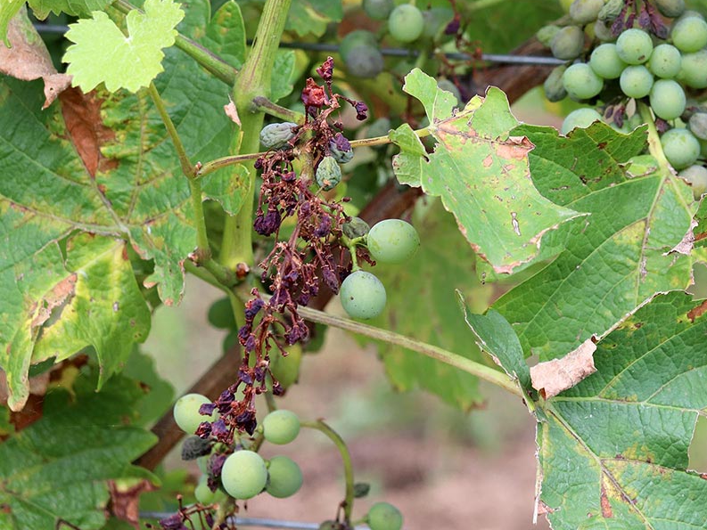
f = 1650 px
> What depth would a depth sensor at the camera report for the spot at (684, 193)?
66.0 cm
> Where along the depth axis is the browned leaf tip seen at (563, 371), counting from the camera?
60.9 cm
> How far is the grape stem seen at (343, 460) from me, looking through this camera?
70.1 cm
> Depth reading at the green leaf seen at (657, 419)?
62.3 cm
> Estimate the camera's range to the grape leaf seen at (598, 239).
64.8 cm
> How far away from the viewer does the spot at (594, 317) sit?
63.7 cm
> How far back from the lens is the spot at (513, 208)?
58.1 cm
